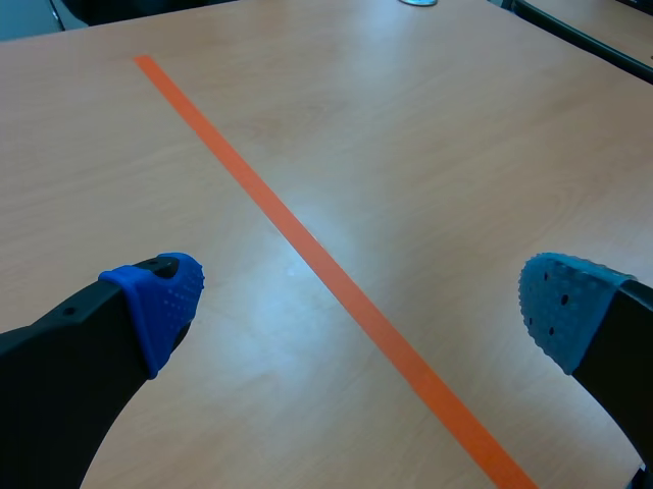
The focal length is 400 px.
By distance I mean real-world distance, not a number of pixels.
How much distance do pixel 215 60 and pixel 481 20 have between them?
0.389 metres

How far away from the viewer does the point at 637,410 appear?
8.0 cm

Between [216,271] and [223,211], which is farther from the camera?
[223,211]

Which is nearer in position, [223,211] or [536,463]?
[536,463]

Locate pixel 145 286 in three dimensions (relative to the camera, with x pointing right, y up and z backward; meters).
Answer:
(-0.040, -0.008, -0.087)

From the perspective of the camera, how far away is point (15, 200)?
1.032 feet

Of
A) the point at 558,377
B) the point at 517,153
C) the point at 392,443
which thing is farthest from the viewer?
the point at 517,153

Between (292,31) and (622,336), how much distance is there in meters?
0.525

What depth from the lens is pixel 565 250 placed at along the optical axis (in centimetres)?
33.8

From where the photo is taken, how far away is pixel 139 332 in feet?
0.289

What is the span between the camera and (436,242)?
0.330 metres

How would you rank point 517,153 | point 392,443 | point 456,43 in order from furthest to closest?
point 456,43
point 517,153
point 392,443

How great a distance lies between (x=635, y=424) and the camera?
80 millimetres

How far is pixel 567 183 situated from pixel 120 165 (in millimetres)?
417

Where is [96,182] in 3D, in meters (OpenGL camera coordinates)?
(-0.196, 0.058, -0.333)

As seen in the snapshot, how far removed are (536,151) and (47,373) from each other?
452mm

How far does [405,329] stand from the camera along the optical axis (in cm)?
28.3

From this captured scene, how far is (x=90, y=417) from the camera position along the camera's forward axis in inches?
3.00

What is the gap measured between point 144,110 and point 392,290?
0.979ft

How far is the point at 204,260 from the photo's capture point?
0.984ft

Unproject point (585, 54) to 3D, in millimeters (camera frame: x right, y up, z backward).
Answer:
(361, 281, -561)

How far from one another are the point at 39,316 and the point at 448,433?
27.4 centimetres

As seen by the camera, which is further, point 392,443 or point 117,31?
point 117,31
